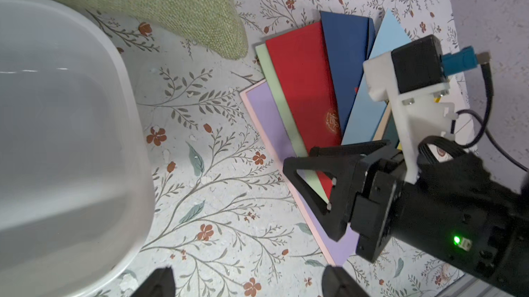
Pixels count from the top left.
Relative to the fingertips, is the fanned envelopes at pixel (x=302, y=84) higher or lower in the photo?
higher
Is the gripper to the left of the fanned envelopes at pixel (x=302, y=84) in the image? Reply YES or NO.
YES
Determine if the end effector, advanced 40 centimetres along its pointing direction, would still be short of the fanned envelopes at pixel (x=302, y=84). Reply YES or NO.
NO
